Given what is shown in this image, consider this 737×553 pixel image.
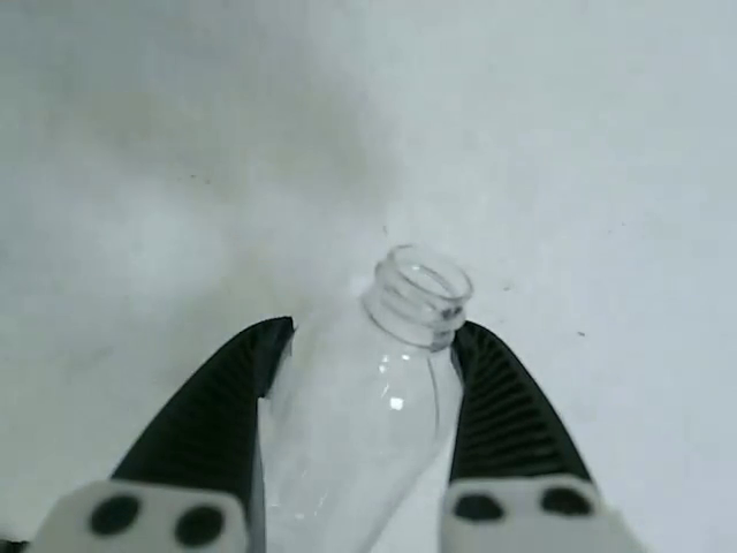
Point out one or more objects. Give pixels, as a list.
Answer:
- bottle (375, 398)

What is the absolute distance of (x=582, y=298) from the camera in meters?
0.183

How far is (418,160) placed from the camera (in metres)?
0.163

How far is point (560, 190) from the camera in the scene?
169mm

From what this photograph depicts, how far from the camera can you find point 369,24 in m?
0.150

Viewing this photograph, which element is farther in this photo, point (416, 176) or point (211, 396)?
point (416, 176)

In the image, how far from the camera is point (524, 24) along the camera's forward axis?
153mm

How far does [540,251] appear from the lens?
0.176 m

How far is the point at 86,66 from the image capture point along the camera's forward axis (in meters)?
0.149

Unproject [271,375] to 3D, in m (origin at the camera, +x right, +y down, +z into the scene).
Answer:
(-0.024, 0.022, 0.116)

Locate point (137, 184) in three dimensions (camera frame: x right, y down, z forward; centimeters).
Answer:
(-7.4, -2.8, 16.1)

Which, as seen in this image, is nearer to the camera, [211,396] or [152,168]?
[211,396]

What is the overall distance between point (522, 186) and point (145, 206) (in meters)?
0.120

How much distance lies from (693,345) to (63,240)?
220 mm

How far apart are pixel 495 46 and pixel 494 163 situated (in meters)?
0.034

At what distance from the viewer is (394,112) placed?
15.8 centimetres

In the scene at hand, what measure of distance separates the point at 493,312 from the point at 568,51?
0.282ft
